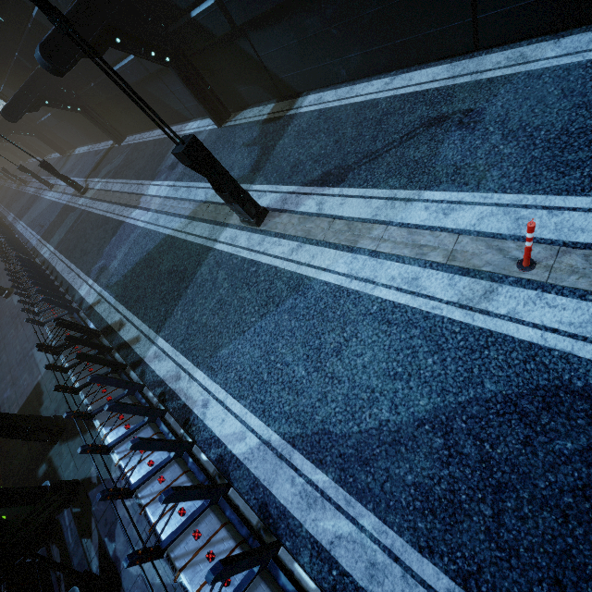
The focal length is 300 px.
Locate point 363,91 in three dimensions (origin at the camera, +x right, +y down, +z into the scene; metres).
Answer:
(1.81, -5.46, 7.89)

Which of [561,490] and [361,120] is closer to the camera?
[561,490]

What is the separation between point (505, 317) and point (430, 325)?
3.03ft

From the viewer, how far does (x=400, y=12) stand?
6.38m

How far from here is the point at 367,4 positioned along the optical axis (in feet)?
21.4

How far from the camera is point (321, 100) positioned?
8.82 m

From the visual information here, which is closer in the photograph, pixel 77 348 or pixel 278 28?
pixel 278 28

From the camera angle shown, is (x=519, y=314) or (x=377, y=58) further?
(x=377, y=58)

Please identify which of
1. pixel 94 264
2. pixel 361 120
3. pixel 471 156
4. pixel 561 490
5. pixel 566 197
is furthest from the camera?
pixel 94 264

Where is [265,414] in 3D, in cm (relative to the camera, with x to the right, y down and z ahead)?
(-52, 208, 517)

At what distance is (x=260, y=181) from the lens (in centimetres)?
861

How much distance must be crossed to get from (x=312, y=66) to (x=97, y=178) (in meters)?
17.0

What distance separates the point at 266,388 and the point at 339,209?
4000 millimetres

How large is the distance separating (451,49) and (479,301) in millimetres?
6029

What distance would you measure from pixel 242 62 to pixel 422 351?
10.6 m

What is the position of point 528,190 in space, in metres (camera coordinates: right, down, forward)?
(3.54, -1.61, 4.51)

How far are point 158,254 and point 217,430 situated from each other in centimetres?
666

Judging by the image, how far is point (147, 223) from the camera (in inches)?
456

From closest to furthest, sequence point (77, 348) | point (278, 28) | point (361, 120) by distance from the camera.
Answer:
1. point (361, 120)
2. point (278, 28)
3. point (77, 348)

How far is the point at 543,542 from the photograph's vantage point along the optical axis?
293 cm

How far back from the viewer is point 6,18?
1435 cm

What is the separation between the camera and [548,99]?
5.00 m

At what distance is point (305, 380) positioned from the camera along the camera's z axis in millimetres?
5059
